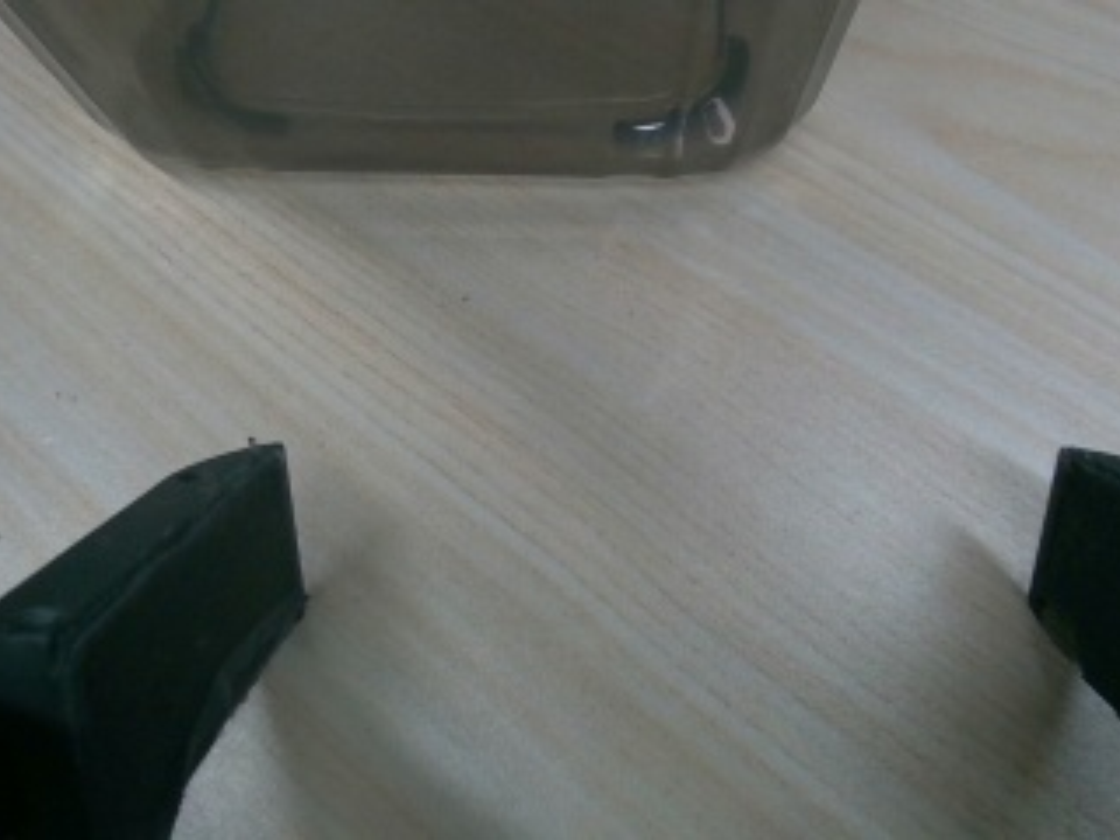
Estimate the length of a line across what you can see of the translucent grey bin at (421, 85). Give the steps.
True size ≈ 13.8 cm
Edges: (71, 87), (817, 87)
Size in the image = 817 - 71 = 746 px
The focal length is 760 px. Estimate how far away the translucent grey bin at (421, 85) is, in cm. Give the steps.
Distance from the camera = focal length × true size / size in the image = 760 × 13.8 / 746 = 14.1 cm
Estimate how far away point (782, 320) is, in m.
0.118
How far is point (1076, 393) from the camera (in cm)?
11.2
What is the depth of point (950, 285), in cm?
12.1
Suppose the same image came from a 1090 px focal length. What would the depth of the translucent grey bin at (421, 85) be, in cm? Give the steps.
Distance from the camera = focal length × true size / size in the image = 1090 × 13.8 / 746 = 20.2 cm
